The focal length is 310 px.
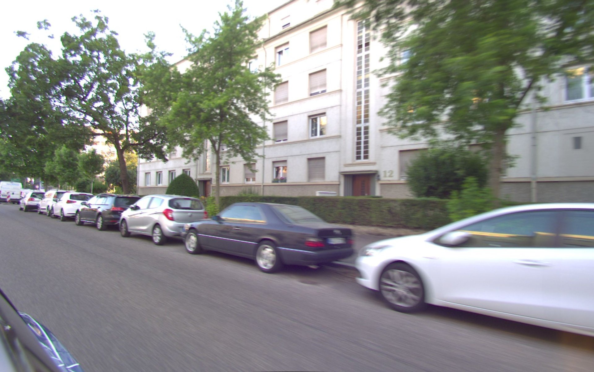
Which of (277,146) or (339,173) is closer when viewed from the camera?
(339,173)

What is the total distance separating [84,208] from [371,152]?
18103 mm

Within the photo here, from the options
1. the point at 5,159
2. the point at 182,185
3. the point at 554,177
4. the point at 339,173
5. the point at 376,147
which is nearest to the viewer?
the point at 554,177

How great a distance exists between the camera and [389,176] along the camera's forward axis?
18068 mm

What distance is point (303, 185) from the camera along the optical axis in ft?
72.9

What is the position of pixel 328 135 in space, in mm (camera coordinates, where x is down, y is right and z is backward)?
(-3315, 2469, -21066)

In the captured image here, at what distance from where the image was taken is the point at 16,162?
39060 millimetres

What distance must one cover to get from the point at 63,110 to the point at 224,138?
9.87 meters

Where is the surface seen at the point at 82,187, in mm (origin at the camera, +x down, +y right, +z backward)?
(348, -32031, -47074)

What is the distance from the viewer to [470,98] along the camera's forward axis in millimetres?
5508

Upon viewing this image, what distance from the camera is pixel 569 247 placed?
303cm

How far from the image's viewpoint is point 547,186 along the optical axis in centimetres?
1331

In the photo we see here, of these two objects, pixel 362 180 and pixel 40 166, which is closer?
pixel 362 180

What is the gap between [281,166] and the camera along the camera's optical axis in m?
24.1

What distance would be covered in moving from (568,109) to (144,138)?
27064 mm

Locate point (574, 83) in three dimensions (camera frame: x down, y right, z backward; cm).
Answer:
(-166, 475, -519)

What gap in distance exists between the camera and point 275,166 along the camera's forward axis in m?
24.6

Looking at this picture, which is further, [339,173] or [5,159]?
[5,159]

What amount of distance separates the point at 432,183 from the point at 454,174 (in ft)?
2.94

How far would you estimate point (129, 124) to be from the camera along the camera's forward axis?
21.4 metres

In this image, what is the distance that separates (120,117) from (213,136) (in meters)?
11.9

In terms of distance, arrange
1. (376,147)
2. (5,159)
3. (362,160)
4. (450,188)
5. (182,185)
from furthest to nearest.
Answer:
(5,159) → (182,185) → (362,160) → (376,147) → (450,188)

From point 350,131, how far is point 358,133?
187 cm
